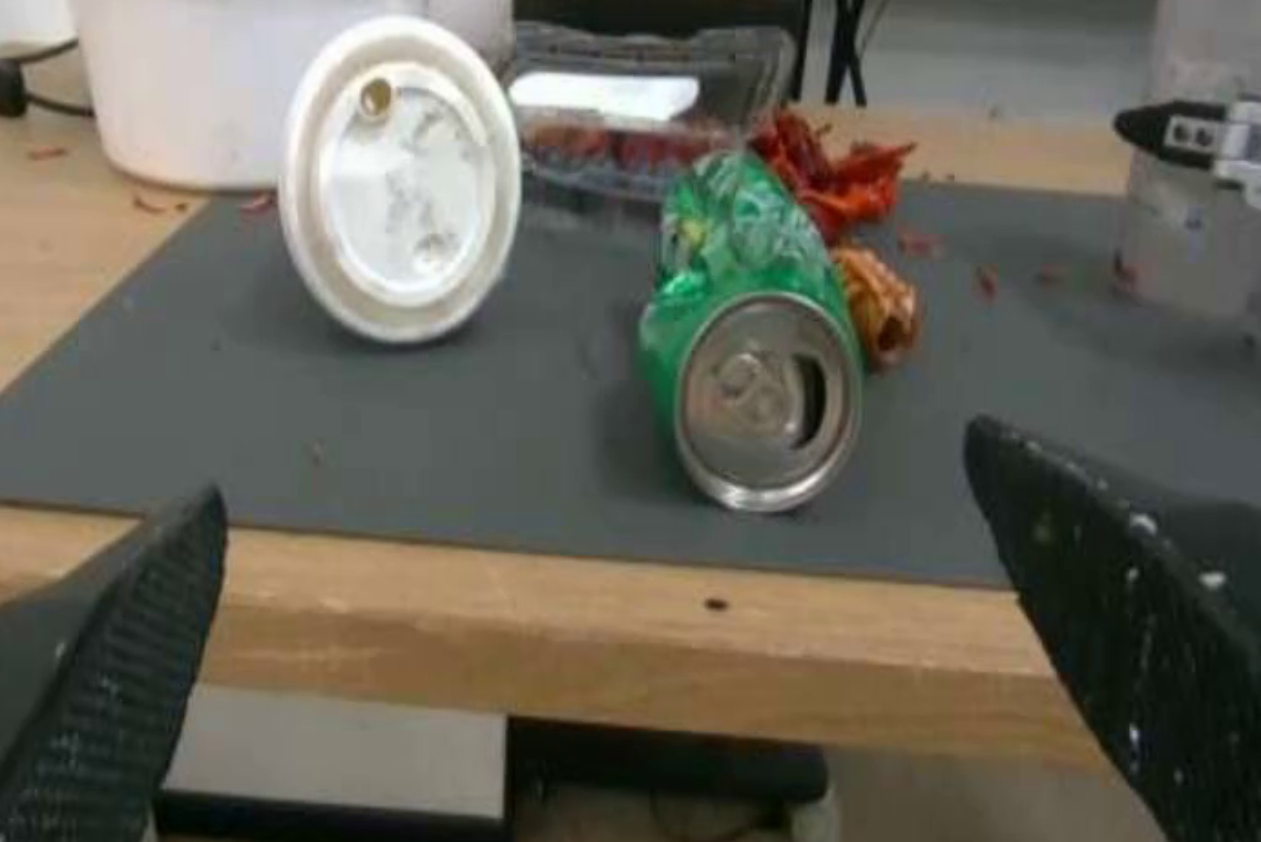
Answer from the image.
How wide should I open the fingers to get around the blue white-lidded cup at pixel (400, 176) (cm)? Around 9.0cm
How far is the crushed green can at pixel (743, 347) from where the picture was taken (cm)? Around 25.5cm
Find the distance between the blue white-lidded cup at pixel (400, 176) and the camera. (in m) Around 0.325m
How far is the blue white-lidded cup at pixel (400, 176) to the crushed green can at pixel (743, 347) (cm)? Around 13.8cm
